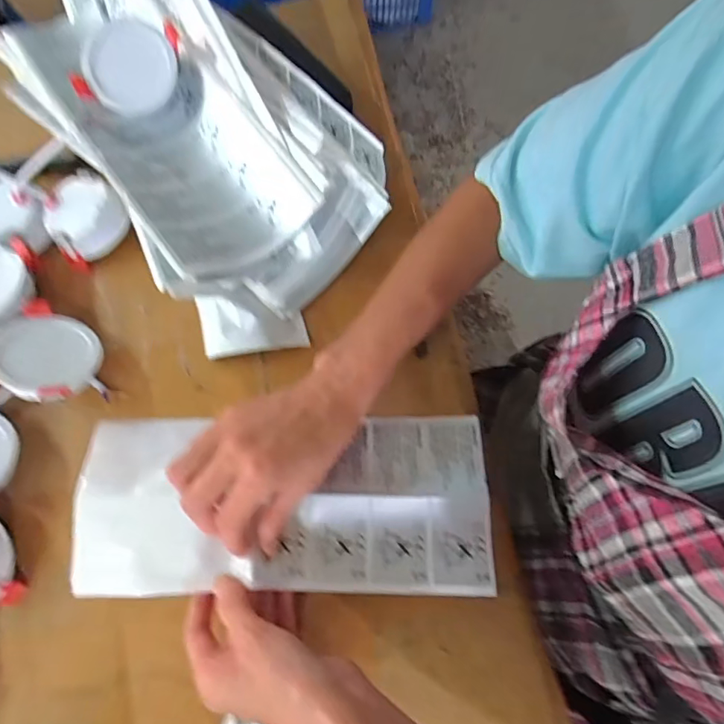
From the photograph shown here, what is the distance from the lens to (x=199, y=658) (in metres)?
0.303

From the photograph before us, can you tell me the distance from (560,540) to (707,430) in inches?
7.32

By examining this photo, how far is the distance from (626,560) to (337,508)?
182 millimetres

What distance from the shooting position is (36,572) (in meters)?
0.360

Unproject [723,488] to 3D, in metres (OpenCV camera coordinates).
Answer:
(0.169, 0.059, 0.229)

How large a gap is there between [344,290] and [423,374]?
9.9 cm

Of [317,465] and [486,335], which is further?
[486,335]

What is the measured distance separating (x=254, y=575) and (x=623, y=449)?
24.4 cm

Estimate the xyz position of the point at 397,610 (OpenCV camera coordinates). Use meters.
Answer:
(0.025, 0.179, 0.353)

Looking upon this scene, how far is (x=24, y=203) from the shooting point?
0.409m

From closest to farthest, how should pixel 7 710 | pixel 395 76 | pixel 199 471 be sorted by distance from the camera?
pixel 199 471 < pixel 7 710 < pixel 395 76

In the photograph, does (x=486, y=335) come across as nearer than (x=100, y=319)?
No

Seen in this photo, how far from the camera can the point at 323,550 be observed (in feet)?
1.130

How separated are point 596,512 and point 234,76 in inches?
16.50

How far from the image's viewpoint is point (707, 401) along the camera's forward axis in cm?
23.6

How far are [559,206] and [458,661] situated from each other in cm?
31.5

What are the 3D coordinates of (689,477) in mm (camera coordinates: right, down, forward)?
(161, 57, 241)

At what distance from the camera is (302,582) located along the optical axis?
0.335 m

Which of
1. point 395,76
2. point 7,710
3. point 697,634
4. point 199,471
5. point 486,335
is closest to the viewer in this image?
point 697,634

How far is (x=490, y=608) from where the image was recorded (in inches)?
13.85

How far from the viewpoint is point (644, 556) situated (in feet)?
0.826

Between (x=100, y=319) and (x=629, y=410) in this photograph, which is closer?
(x=629, y=410)

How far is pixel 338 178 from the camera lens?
399mm
